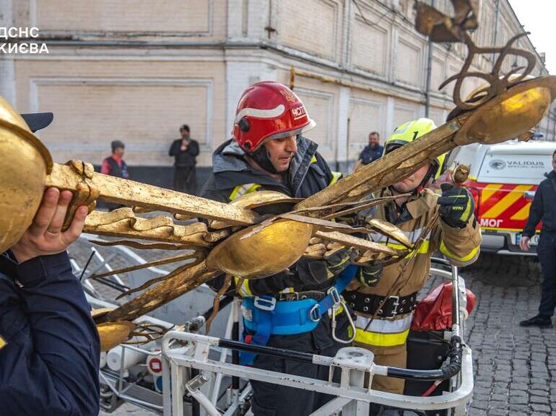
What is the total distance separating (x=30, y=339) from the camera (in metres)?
1.30

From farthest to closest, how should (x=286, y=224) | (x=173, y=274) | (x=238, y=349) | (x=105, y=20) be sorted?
(x=105, y=20) > (x=238, y=349) > (x=173, y=274) > (x=286, y=224)

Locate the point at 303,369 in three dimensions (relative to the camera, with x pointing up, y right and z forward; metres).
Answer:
(-0.75, 0.12, 2.54)

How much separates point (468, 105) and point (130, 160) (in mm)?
12328

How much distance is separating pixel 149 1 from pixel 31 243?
12.3 metres

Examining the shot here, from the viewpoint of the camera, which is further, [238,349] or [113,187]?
[238,349]

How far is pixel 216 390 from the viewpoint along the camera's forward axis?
2.81 m

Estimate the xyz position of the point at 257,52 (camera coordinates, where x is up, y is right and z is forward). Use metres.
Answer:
(3.48, -0.47, 12.23)

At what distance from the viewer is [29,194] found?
3.00ft

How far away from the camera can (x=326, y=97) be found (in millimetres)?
15978

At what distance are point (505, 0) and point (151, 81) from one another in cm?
1177

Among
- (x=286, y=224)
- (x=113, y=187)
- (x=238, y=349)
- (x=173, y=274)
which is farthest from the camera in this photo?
(x=238, y=349)

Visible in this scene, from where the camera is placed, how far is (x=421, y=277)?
2.90 meters

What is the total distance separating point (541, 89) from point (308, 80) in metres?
14.0

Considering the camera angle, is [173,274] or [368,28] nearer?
[173,274]

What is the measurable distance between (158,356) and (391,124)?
62.9 feet

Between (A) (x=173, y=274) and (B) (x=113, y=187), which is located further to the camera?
(A) (x=173, y=274)

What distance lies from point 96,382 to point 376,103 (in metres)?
19.1

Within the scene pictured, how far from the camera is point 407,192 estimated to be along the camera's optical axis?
2.69m

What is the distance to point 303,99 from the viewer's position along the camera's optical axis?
1467cm

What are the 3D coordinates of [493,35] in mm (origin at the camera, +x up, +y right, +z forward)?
(406, 506, 1287)

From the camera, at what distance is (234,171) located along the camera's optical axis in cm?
250

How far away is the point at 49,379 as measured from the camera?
49.4 inches
